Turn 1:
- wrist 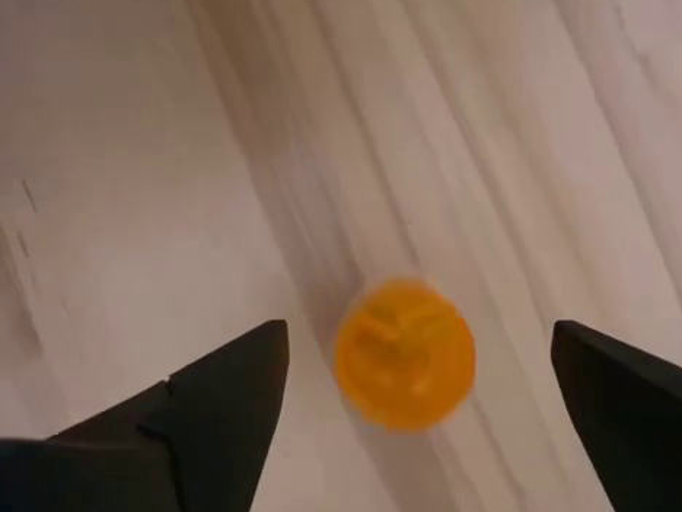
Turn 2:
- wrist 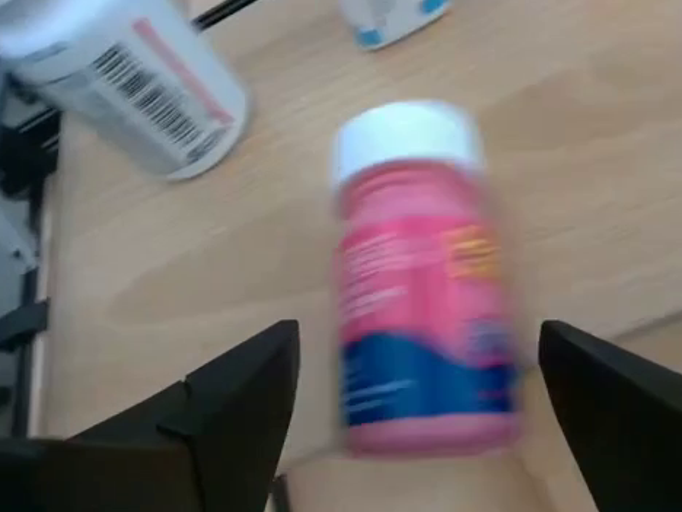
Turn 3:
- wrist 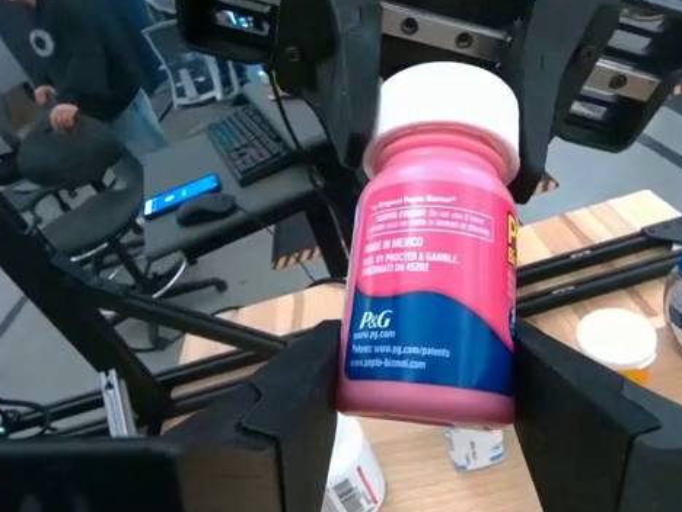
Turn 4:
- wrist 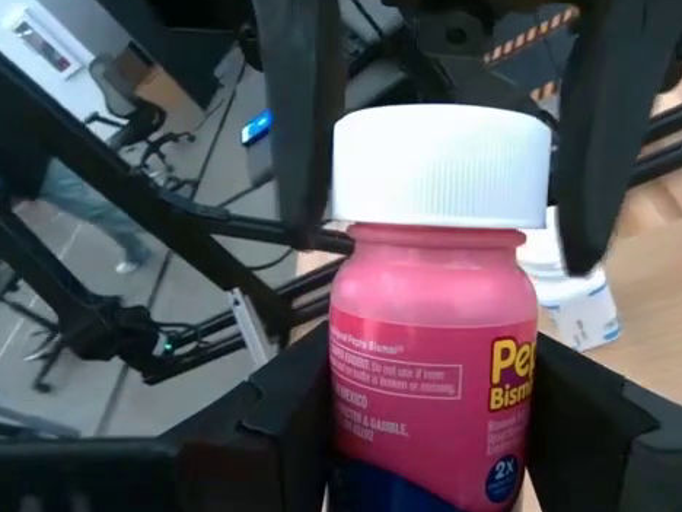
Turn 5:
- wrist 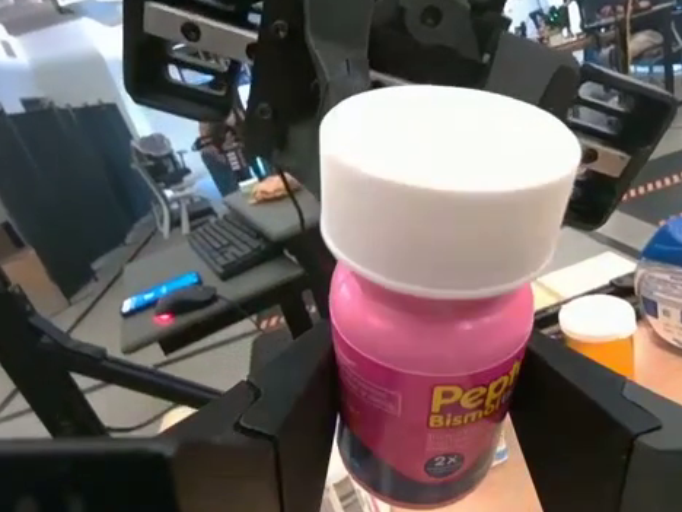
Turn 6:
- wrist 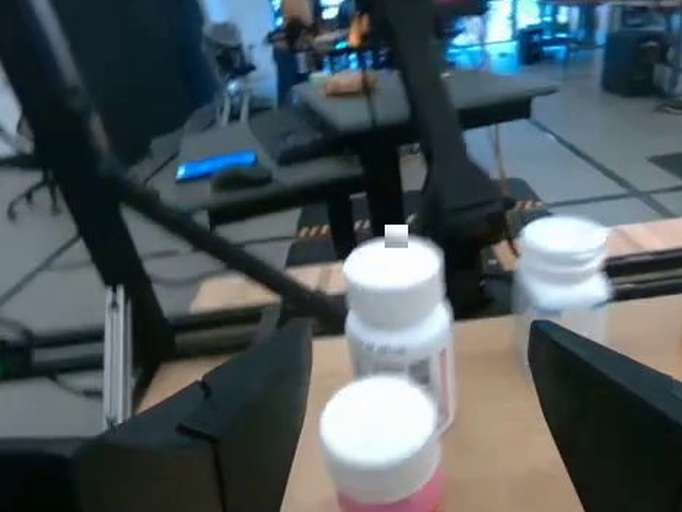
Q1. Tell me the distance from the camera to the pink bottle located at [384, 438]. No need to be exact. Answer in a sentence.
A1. The camera sees the pink bottle located at [384, 438] at a depth of 146mm.

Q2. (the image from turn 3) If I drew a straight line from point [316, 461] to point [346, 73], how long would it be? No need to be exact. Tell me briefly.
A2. Straight-line distance, point [316, 461] to point [346, 73]: 91mm.

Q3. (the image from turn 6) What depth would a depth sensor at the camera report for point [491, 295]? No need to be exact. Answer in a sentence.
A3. Seen from the camera, point [491, 295] lies at a depth of 529mm.

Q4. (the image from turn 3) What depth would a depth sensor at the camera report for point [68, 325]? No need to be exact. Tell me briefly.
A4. Point [68, 325] sits 525mm from the camera.

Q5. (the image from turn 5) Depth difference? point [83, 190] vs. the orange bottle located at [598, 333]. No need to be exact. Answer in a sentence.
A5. The range offset of point [83, 190] beyond the orange bottle located at [598, 333] is 4129mm.

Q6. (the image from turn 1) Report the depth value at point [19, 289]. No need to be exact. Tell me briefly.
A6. Along the camera's viewing axis, point [19, 289] is 210mm out.

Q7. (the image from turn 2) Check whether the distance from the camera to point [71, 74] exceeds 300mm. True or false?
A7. false

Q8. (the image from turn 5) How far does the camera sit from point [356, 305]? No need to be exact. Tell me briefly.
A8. Looking through the camera, point [356, 305] is about 78mm away.

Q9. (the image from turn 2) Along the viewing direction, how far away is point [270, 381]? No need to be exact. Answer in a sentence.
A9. From where the picture was taken, point [270, 381] is about 85mm away.

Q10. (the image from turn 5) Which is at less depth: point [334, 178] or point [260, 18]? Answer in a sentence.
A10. Of point [334, 178] and point [260, 18], nearest the camera position is point [334, 178].

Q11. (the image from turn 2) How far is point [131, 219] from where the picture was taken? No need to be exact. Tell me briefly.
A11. Looking through the camera, point [131, 219] is about 193mm away.

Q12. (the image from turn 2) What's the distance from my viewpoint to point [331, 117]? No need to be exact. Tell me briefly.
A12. Along the camera's viewing axis, point [331, 117] is 174mm out.

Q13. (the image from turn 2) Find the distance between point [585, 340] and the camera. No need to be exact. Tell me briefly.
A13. The depth at point [585, 340] is 88mm.

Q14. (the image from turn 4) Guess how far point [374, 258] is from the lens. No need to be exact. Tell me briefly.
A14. The distance between the lens and point [374, 258] is 79mm.

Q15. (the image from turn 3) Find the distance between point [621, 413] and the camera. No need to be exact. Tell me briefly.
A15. Along the camera's viewing axis, point [621, 413] is 60mm out.

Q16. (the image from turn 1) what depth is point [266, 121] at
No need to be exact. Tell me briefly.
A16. From the lens, point [266, 121] is about 201mm away.

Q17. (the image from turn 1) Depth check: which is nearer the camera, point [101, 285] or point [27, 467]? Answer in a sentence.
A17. Between point [101, 285] and point [27, 467], the one closer to the camera is point [27, 467].

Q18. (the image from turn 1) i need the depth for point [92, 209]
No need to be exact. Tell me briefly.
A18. The camera is separated from point [92, 209] by 208mm.

